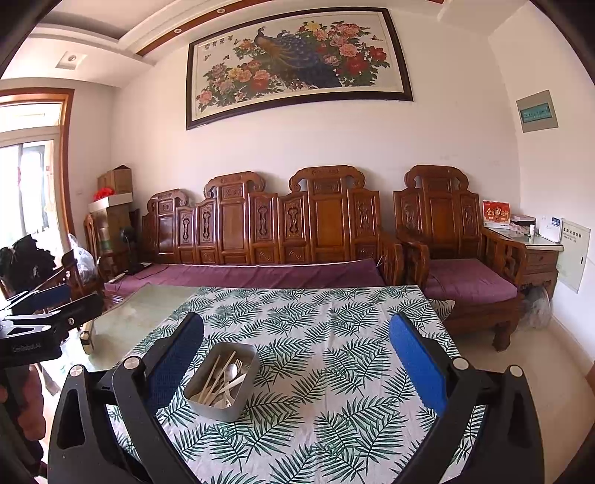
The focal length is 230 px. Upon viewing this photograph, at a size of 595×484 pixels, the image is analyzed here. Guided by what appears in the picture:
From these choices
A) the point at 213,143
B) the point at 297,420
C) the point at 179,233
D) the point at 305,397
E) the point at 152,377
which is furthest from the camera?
the point at 179,233

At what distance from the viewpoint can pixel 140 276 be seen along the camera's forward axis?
5.030ft

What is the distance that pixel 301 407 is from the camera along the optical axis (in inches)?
15.61

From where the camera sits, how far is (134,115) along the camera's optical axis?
5.500ft

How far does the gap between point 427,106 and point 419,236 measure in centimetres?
98.8

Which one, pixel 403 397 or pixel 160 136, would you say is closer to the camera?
pixel 403 397

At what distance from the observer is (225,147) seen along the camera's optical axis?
5.321 feet

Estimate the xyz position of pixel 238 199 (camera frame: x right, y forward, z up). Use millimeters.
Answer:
(-434, 1659, 388)

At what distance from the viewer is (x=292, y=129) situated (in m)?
1.495

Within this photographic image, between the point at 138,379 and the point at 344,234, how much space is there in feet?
4.955

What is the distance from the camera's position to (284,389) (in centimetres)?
44.7

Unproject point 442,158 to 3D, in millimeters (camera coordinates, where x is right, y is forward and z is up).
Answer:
(1060, 1316, 676)

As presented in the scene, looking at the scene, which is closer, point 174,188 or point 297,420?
point 297,420

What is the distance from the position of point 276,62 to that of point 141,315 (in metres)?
1.882

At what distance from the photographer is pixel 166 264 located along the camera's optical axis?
5.853 feet

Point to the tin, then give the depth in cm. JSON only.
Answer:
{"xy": [223, 380], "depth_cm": 46.0}

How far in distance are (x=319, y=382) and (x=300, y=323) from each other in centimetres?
25.6

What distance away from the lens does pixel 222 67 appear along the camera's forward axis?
1398mm
